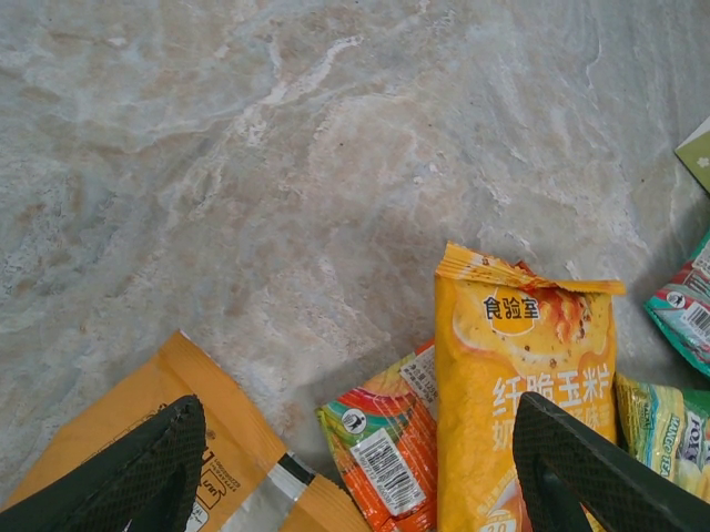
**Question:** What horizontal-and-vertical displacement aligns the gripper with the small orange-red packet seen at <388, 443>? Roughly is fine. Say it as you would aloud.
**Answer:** One inch to the right and three inches down.

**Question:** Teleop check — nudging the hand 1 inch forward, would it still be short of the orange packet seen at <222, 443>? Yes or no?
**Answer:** Yes.

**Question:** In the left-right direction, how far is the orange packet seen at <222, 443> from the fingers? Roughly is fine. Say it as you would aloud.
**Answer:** Two inches to the left.

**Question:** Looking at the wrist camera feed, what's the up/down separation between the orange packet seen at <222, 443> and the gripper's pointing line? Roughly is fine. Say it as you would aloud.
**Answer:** Three inches down.

